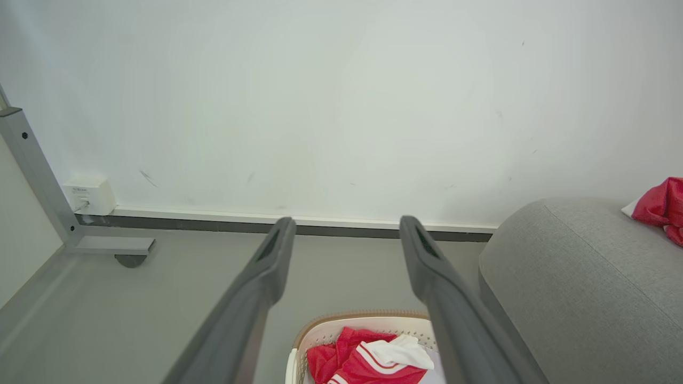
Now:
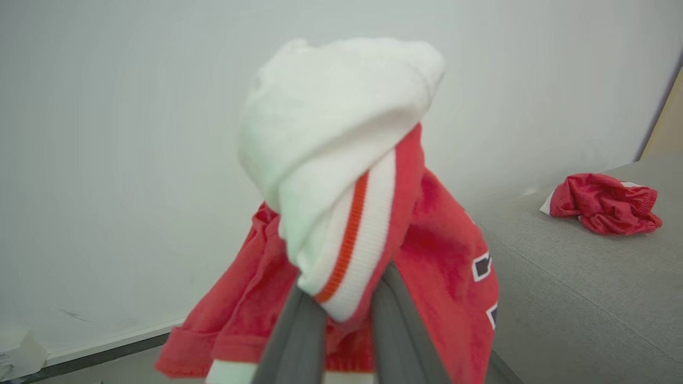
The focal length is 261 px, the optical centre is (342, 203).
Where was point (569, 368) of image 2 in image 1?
[602, 364]
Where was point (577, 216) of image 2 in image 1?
[663, 226]
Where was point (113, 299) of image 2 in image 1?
[182, 174]
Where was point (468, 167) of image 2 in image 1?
[549, 157]
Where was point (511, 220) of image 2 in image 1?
[586, 210]
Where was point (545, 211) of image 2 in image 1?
[627, 212]
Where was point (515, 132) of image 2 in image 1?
[615, 135]
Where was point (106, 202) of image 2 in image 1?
[201, 80]
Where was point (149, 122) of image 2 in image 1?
[259, 11]
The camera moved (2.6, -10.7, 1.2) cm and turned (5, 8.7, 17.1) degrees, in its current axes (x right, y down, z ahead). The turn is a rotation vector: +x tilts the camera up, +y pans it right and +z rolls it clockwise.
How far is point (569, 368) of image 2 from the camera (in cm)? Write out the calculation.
Same point in image 1: (602, 364)
Lens distortion: too large to triangulate
Depth by eye: about 40.0 cm
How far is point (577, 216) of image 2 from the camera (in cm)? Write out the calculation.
Same point in image 1: (663, 226)
Lens distortion: too large to triangulate
Depth by eye: about 51.3 cm
